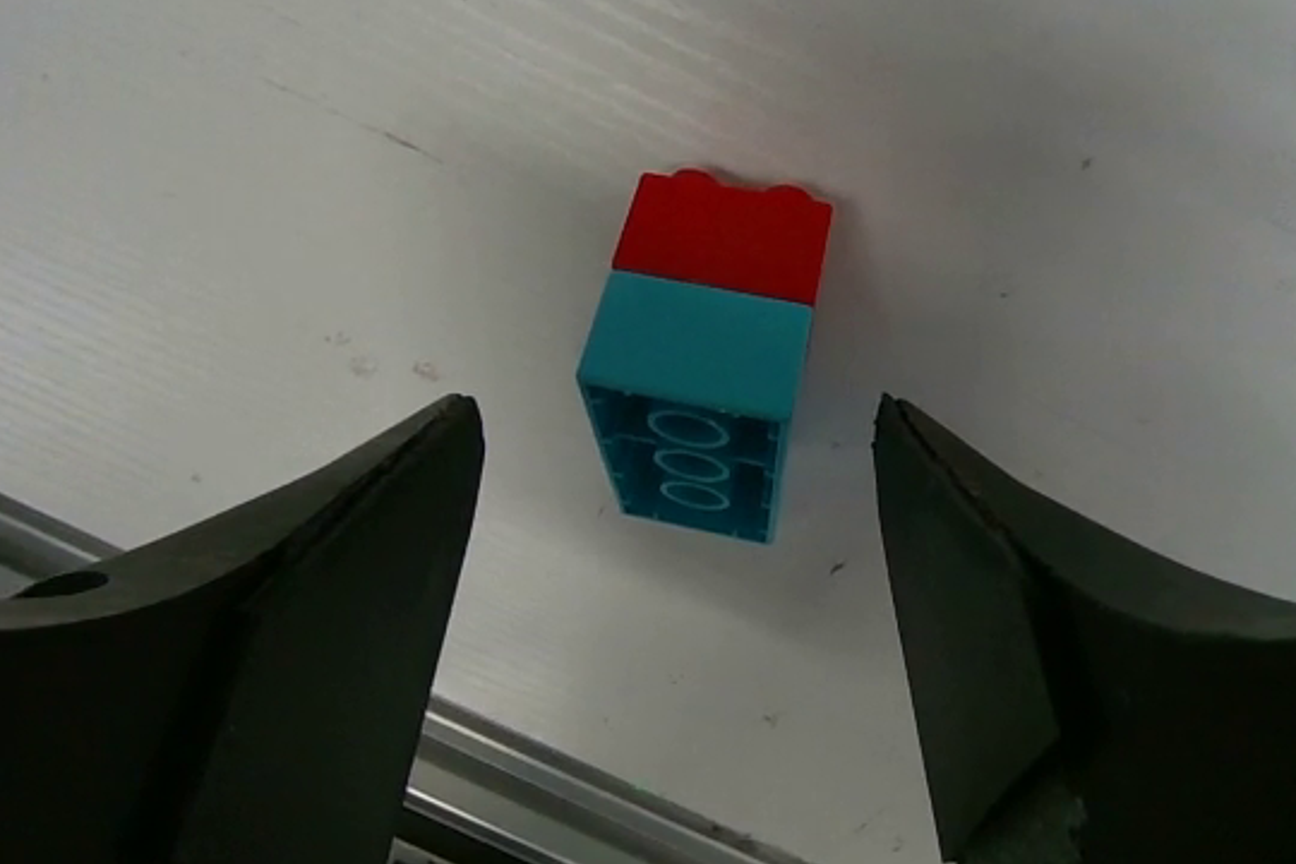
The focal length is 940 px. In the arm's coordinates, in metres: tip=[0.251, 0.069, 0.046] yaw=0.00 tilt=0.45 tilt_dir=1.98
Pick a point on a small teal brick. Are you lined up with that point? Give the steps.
Small teal brick: pixel (692, 368)
Where the gripper would land: (676, 421)
Offset right in the picture ≈ 0.003 m
Offset up in the picture ≈ 0.014 m
Picture right, in the arm's axes = (cos(yaw), sin(yaw)) = (cos(0.00), sin(0.00)) = (1.000, 0.000)
Picture up, in the arm's axes = (-sin(yaw), cos(yaw)) = (0.000, 1.000)
Move = offset right × picture right + offset up × picture up = 0.003 × (1.000, 0.000) + 0.014 × (0.000, 1.000) = (0.003, 0.014) m
Target = tip + move = (0.251, 0.069) + (0.003, 0.014) = (0.254, 0.083) m
Length of the move = √(0.003² + 0.014²) = 0.014 m
Lined up (within 0.02 m)? 0.014 < 0.02, so yes
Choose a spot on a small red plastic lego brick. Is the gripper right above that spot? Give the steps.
Small red plastic lego brick: pixel (754, 241)
Where the gripper would land: (676, 421)
Offset right in the picture ≈ 0.009 m
Offset up in the picture ≈ 0.026 m
Picture right, in the arm's axes = (cos(yaw), sin(yaw)) = (cos(0.00), sin(0.00)) = (1.000, 0.000)
Picture up, in the arm's axes = (-sin(yaw), cos(yaw)) = (0.000, 1.000)
Move = offset right × picture right + offset up × picture up = 0.009 × (1.000, 0.000) + 0.026 × (0.000, 1.000) = (0.009, 0.026) m
Target = tip + move = (0.251, 0.069) + (0.009, 0.026) = (0.260, 0.095) m
Length of the move = √(0.009² + 0.026²) = 0.028 m
Lined up (within 0.02 m)? 0.028 ≥ 0.02, so no
